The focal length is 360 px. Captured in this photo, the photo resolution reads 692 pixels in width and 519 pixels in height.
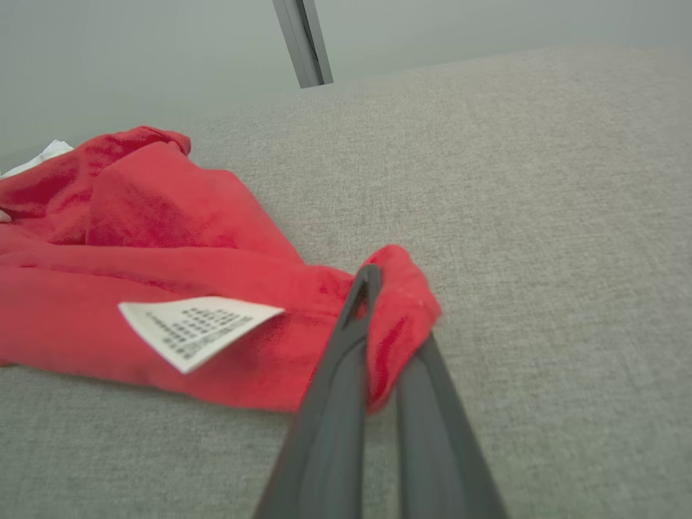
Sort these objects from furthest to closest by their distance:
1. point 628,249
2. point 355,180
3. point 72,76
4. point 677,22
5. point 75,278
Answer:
point 72,76
point 677,22
point 355,180
point 75,278
point 628,249

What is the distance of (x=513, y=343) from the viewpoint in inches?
4.73

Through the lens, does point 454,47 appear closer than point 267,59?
Yes

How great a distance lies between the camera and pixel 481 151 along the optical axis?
201 millimetres

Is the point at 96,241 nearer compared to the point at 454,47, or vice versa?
the point at 96,241

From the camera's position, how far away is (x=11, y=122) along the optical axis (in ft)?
2.42

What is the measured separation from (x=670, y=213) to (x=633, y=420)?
3.98 inches

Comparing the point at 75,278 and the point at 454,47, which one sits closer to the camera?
the point at 75,278

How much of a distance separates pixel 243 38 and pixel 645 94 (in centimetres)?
59.0

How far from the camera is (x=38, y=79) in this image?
0.67 m

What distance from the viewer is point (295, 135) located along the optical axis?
26.4 centimetres

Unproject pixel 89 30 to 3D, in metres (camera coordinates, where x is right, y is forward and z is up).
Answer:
(-0.427, 0.601, 0.381)

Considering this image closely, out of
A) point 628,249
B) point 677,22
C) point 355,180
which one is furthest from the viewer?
point 677,22

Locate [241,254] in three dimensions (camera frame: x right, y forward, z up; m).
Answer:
(-0.040, 0.138, 0.002)

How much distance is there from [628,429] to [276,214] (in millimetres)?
177

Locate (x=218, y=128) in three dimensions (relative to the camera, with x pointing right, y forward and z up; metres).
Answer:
(-0.108, 0.308, 0.112)

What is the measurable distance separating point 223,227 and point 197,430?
0.08 metres

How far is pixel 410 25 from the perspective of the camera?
0.55 m

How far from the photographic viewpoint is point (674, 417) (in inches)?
3.57

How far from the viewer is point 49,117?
0.72m

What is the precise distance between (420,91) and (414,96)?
1.1 cm

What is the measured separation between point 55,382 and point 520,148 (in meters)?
0.26

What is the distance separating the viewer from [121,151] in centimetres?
22.1
